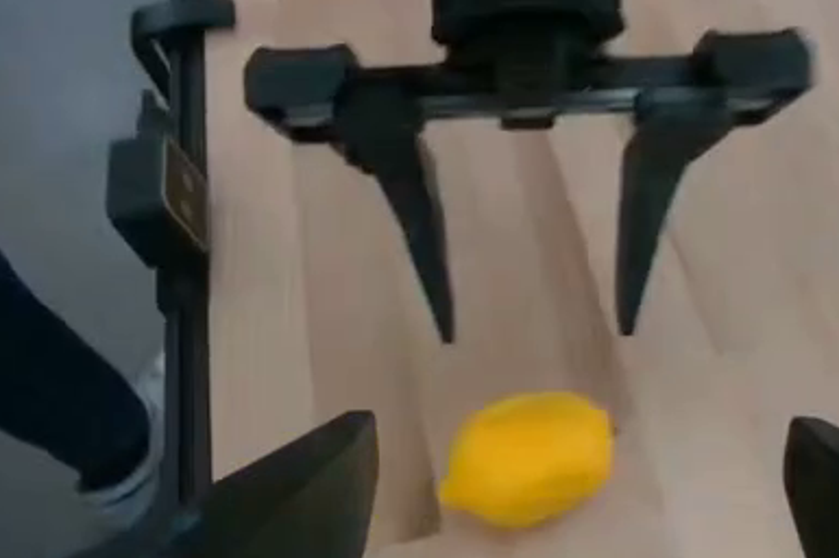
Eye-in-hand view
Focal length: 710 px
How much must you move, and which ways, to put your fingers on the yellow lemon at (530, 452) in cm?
Relative to the gripper's fingertips, the yellow lemon at (530, 452) is positioned 0.9 cm left, 8.5 cm down and 13.6 cm forward.
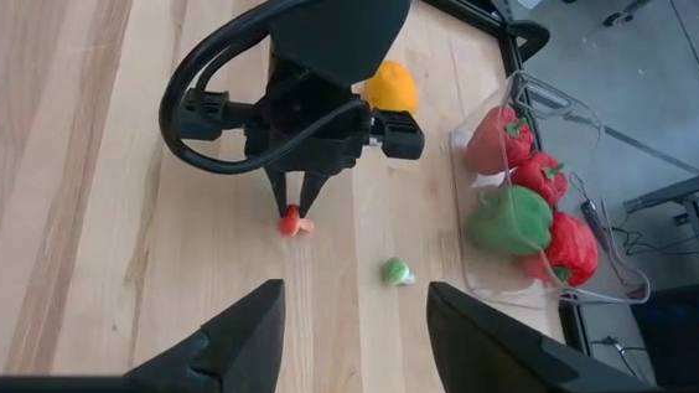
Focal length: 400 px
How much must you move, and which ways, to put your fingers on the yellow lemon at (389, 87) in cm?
Relative to the gripper's fingertips, the yellow lemon at (389, 87) is positioned 6.0 cm right, 4.3 cm up and 36.7 cm forward.
